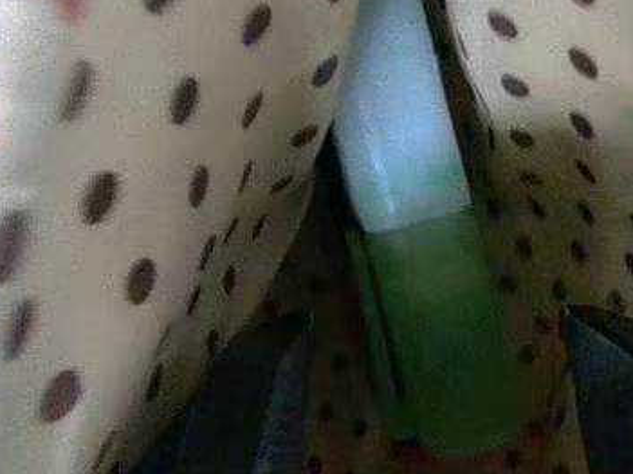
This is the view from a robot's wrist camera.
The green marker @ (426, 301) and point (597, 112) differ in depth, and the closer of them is point (597, 112).
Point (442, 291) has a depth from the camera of 117 mm.
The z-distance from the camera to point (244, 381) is 75 mm.
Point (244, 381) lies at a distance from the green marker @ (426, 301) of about 50 mm.
